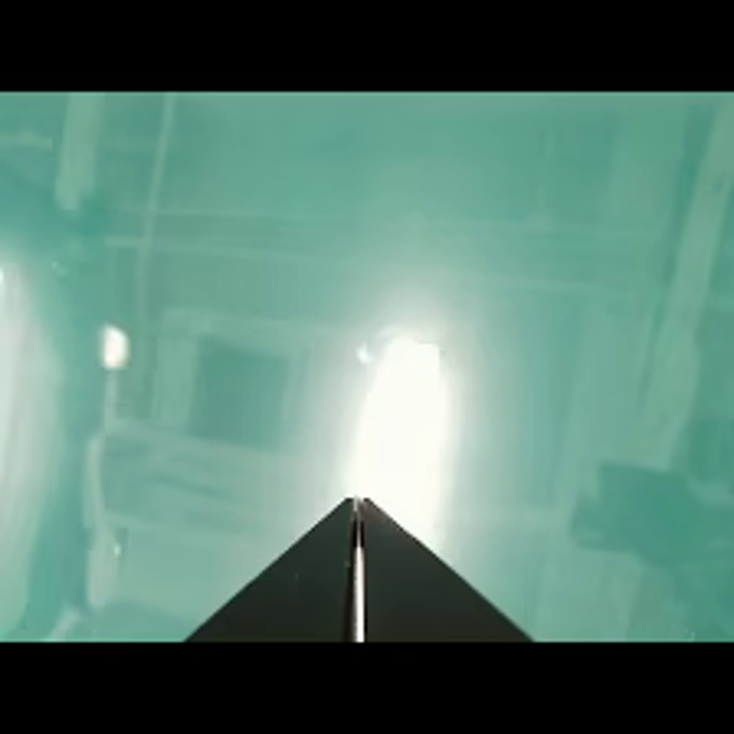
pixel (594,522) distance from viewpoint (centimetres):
33.2
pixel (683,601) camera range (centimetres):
31.6
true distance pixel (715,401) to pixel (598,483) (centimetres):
5.8
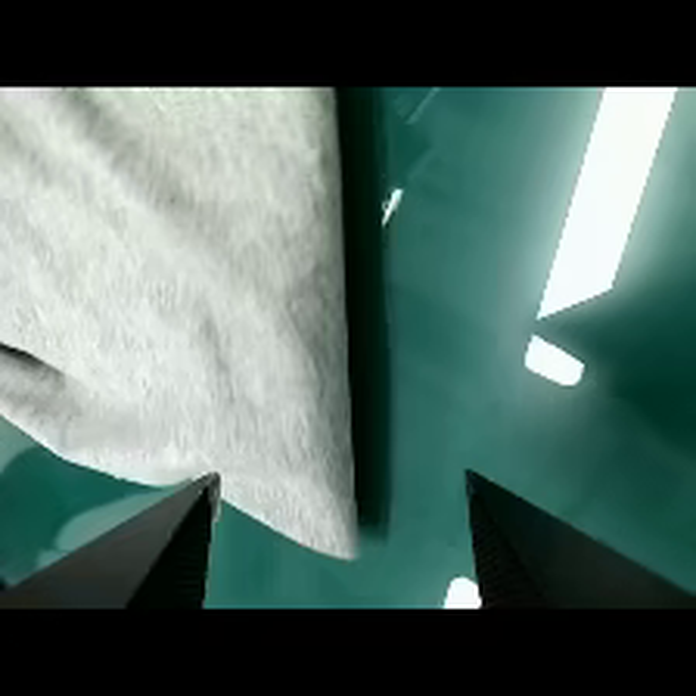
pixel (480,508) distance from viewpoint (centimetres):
14.9
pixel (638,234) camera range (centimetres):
15.3
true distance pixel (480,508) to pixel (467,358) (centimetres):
5.3
